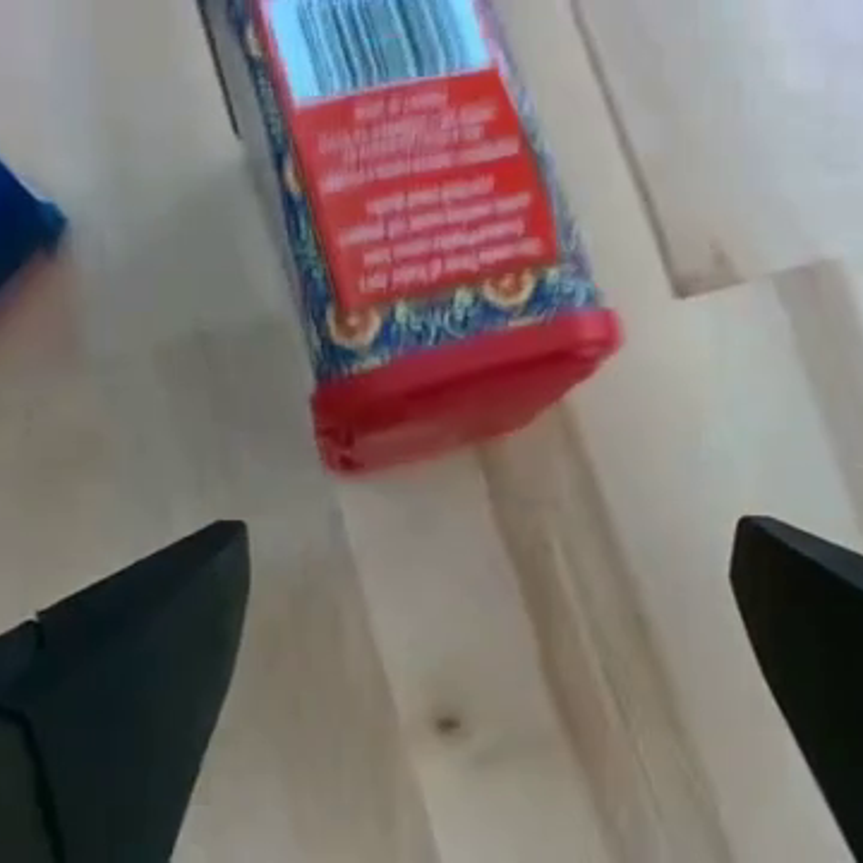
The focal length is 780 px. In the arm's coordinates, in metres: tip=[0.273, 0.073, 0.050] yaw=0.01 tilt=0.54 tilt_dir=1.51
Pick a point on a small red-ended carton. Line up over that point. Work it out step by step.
Small red-ended carton: at (403, 195)
Where the gripper would land: (473, 562)
Offset right in the image: about -0.015 m
Offset up in the image: about 0.050 m
Image right, in the arm's axes = (cos(yaw), sin(yaw)) = (cos(0.01), sin(0.01)) = (1.000, 0.010)
Image up, in the arm's axes = (-sin(yaw), cos(yaw)) = (-0.010, 1.000)
Move = offset right * image right + offset up * image up = -0.015 * (1.000, 0.010) + 0.050 * (-0.010, 1.000) = (-0.015, 0.050) m
Goal = tip + move = (0.273, 0.073) + (-0.015, 0.050) = (0.258, 0.123) m
Length of the move = sqrt((-0.015)^2 + 0.050^2) = 0.052 m
Lined up before the move (within 0.02 m)? 0.052 >= 0.02, so no
